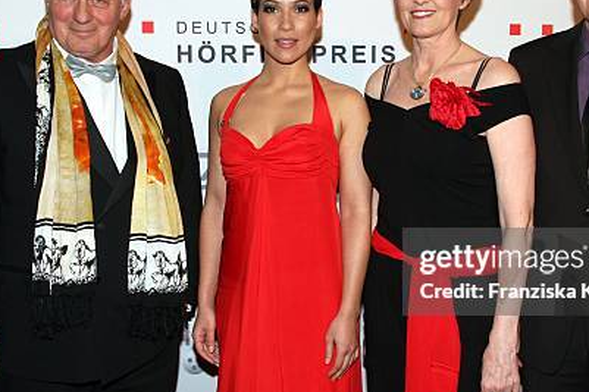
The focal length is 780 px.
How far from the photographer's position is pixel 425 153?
7.28 feet

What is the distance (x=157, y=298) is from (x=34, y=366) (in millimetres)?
395

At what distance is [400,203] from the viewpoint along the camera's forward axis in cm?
230

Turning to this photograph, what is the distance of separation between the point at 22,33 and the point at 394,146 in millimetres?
1785

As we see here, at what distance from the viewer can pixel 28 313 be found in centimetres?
232

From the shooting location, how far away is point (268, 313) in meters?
2.42

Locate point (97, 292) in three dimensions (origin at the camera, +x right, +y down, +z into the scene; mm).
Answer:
(-584, 287, 2350)

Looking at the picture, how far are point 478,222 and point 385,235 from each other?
0.29 metres

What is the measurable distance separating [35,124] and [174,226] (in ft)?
1.66

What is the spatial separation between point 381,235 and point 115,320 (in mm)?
841

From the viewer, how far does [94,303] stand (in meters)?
2.35

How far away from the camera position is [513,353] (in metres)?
2.16

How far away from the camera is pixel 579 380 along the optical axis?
230 cm

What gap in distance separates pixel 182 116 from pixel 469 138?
101 centimetres

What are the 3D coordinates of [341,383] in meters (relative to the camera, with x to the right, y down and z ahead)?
(0.15, 0.59, 2.46)

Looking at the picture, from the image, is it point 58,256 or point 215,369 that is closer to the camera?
point 58,256

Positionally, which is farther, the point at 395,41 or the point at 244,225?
the point at 395,41

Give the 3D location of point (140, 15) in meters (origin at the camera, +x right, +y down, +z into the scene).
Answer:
(-0.64, -0.75, 3.25)

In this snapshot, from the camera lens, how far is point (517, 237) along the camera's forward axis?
2127mm

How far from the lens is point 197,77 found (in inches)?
130

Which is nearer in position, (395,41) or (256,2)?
(256,2)
